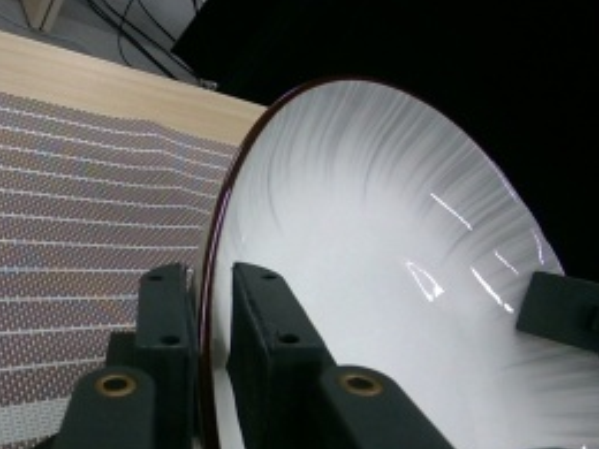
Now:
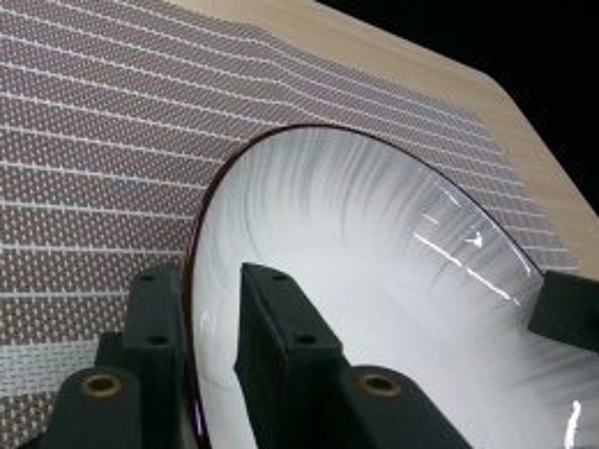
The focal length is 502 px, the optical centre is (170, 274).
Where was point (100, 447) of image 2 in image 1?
on the gripper
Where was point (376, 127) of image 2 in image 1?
hidden
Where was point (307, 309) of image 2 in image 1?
on the gripper
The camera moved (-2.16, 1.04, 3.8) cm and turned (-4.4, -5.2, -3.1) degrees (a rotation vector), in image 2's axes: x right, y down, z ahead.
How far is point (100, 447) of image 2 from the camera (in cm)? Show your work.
Same point in image 1: it moves with the camera, so can't triangulate
Depth ≈ 5.8 cm
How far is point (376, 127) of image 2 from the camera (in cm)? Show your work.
Same point in image 1: hidden, so can't triangulate
Depth ≈ 26.1 cm
